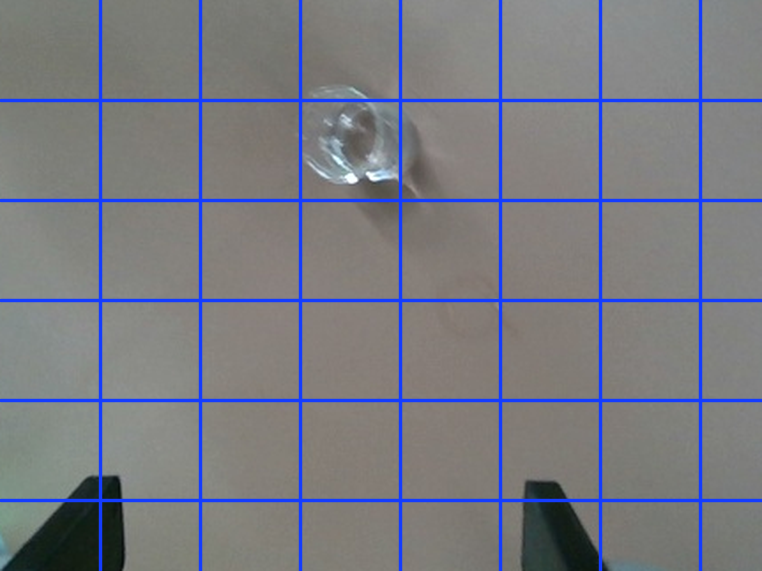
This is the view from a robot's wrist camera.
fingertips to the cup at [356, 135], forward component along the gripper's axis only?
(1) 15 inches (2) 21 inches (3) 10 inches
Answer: 3
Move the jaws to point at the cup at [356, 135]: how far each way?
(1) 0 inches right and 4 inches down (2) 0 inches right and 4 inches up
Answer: 2
